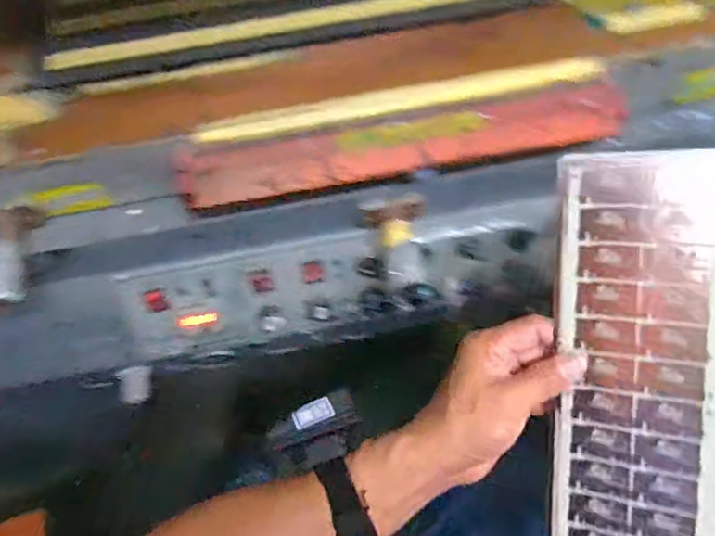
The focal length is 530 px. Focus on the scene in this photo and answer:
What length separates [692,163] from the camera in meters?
0.322

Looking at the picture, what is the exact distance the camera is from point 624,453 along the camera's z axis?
353 mm

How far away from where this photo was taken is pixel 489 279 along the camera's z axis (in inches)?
24.40

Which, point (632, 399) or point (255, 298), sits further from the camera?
point (255, 298)

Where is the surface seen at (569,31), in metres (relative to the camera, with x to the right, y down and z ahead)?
(0.193, -0.216, 0.479)

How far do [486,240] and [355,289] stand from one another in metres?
0.156

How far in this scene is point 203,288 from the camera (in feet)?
1.907

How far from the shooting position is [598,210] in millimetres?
340

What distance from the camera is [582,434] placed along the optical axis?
362 millimetres

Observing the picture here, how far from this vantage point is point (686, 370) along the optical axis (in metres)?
0.332

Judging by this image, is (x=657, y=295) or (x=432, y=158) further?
(x=432, y=158)

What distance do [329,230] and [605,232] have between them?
11.62 inches

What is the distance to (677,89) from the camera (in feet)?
1.632

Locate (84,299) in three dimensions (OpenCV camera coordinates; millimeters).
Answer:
(-309, 36, 587)

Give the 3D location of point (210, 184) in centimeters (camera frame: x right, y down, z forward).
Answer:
(-12.9, -7.3, 45.1)

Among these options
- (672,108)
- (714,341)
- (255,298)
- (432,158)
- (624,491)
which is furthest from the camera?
(255,298)

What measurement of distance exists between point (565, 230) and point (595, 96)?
17.8 cm

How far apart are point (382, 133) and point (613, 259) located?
0.213m

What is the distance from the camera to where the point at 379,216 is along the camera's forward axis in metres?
0.527

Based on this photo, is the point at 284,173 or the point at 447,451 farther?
the point at 284,173

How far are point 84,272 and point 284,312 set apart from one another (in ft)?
0.705

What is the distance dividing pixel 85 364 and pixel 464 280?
0.469 m

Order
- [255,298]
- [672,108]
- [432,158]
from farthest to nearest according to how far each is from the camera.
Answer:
1. [255,298]
2. [672,108]
3. [432,158]
